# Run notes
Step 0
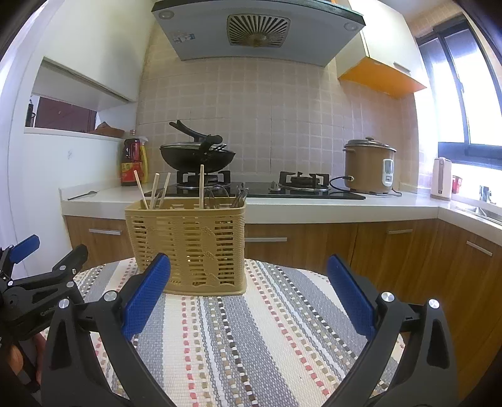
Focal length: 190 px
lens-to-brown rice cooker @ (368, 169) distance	73 centimeters
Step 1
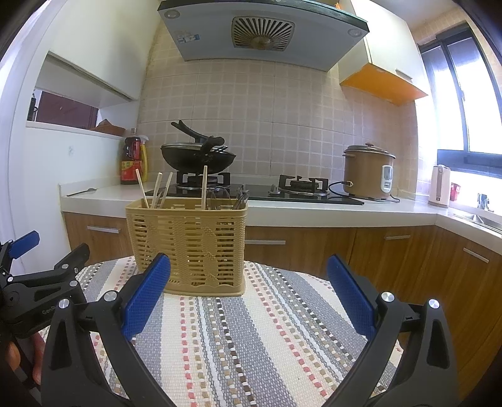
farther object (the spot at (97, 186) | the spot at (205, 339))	the spot at (97, 186)
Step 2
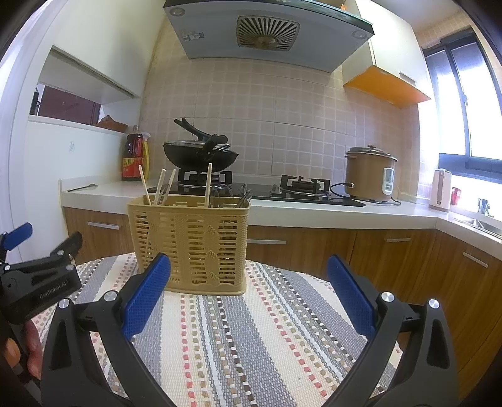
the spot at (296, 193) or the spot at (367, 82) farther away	the spot at (367, 82)
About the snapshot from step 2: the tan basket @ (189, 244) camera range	26 centimeters
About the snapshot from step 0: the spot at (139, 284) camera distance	7 centimeters
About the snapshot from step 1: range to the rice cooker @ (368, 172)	73 centimeters
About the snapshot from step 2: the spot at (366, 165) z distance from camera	74 centimeters
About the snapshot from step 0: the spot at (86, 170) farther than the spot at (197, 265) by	31 centimeters
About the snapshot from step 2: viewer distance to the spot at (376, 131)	101 centimeters
